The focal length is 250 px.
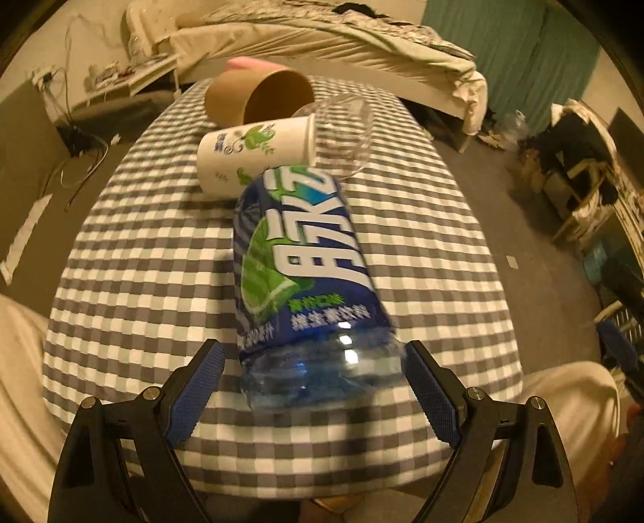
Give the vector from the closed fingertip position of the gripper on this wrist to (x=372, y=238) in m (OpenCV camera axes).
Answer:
(0.045, -0.063, 0.052)

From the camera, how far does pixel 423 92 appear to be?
39.76 inches

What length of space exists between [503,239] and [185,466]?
1.387m

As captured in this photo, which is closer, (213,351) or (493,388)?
(213,351)

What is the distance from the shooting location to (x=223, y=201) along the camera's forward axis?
183mm

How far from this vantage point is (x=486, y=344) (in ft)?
0.495

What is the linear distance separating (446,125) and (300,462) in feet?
6.677

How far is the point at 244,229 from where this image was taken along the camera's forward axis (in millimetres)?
108

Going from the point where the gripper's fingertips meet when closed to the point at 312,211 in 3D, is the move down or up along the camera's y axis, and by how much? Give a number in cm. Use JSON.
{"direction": "up", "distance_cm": 6.2}

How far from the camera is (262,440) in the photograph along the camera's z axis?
0.357 ft

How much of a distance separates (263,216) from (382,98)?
410mm

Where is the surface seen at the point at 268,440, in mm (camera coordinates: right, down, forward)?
(-24, 88, 109)

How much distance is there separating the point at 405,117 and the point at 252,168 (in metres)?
0.314

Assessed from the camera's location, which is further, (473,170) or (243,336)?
(473,170)

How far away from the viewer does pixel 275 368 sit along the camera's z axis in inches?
3.11

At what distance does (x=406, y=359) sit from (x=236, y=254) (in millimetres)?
93

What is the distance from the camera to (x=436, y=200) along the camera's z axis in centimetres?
21.9

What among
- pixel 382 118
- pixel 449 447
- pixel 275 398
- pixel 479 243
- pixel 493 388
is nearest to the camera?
pixel 275 398

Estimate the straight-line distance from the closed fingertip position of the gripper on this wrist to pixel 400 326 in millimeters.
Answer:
60

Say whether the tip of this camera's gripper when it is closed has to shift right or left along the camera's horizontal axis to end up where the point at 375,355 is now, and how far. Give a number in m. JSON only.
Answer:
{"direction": "right", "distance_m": 0.022}

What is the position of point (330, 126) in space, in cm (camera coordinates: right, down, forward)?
(2.1, -18.0, 26.0)

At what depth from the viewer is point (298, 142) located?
0.441 feet

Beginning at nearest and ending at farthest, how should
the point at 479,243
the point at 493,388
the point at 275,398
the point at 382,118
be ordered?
the point at 275,398 < the point at 493,388 < the point at 479,243 < the point at 382,118

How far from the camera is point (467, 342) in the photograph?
5.90 inches

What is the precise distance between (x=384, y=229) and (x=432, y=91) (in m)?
1.428

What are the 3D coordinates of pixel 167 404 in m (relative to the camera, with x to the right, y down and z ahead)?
(-0.048, 0.042, 0.063)

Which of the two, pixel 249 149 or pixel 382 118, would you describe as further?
pixel 382 118
